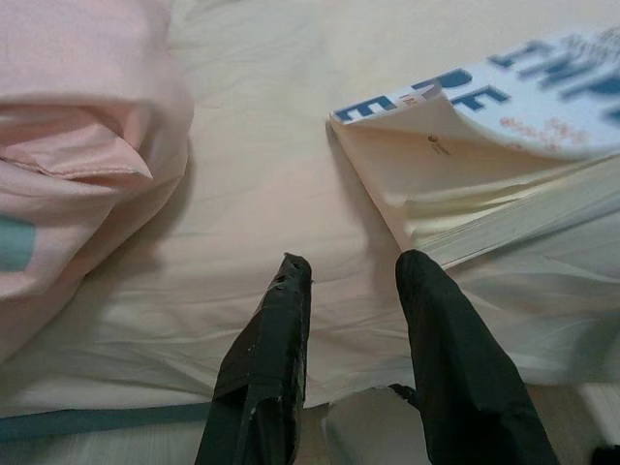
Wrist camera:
* **true distance pixel x=159, y=276 to pixel x=326, y=214:** 109 millimetres.
* **range to pixel x=601, y=97:** 262 millimetres.
* **camera depth of pixel x=362, y=127:** 261 millimetres.
